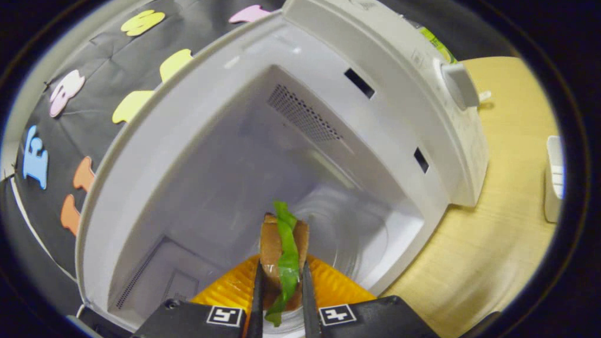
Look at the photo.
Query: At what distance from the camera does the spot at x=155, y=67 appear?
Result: 37.9 cm
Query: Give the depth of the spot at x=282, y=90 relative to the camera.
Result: 11.1 cm
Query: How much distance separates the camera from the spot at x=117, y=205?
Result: 7.0 cm
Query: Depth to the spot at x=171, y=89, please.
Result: 7.4 cm
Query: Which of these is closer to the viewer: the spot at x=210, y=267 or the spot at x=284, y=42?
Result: the spot at x=284, y=42
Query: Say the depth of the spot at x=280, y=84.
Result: 10.4 cm
